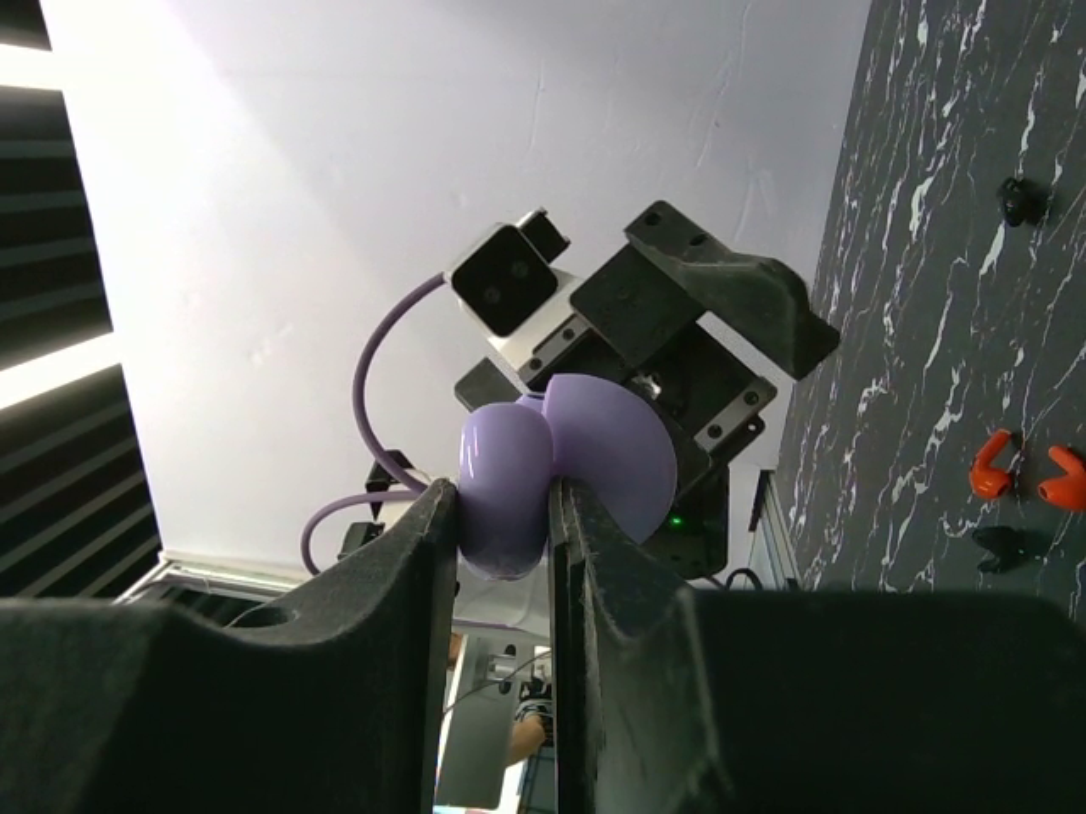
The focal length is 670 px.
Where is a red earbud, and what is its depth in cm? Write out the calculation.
Pixel: (990, 482)
Endpoints: (989, 440), (991, 498)
Size in the image = sqrt((991 - 989)^2 + (498 - 440)^2) = 58 px
Actual size: about 2.7 cm
Depth = focal length * actual size / size in the image = 670 * 2.7 / 58 = 31.2 cm
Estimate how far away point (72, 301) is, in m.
2.09
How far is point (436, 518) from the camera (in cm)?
11.4
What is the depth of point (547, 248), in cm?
32.2
